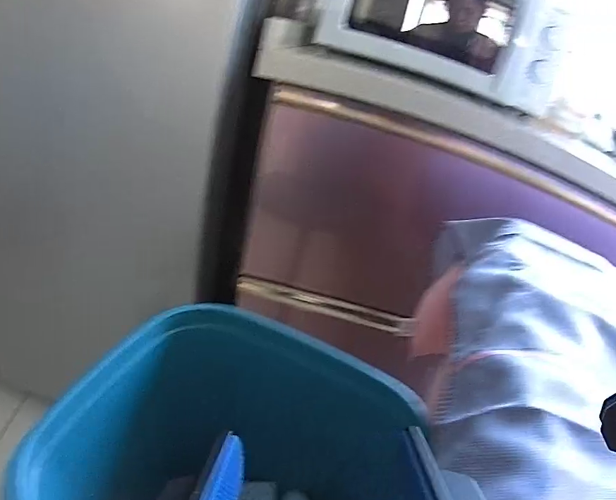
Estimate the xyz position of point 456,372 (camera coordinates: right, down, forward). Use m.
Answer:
(0.086, 0.069, 0.233)

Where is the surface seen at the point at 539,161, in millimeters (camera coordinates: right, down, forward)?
(328, -140, 558)

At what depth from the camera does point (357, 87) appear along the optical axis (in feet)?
1.815

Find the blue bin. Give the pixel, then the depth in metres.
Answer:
(116, 410), 0.230 metres

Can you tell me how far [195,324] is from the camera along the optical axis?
0.870 ft

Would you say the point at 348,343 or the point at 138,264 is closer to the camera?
the point at 138,264

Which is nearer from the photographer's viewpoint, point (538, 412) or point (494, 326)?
point (538, 412)

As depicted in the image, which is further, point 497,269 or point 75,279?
point 75,279

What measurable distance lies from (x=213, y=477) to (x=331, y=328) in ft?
2.169

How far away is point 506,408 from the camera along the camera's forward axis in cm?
17.9

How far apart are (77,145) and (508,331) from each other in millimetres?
560

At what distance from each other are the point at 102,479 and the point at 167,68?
44.0cm

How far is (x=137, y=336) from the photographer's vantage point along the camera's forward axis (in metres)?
0.239

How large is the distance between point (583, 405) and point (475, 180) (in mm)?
451

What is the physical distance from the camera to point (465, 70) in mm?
690

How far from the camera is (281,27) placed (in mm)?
572

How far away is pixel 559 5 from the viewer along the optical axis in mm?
604

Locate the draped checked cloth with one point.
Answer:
(582, 354)

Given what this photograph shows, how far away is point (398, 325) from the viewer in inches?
28.28
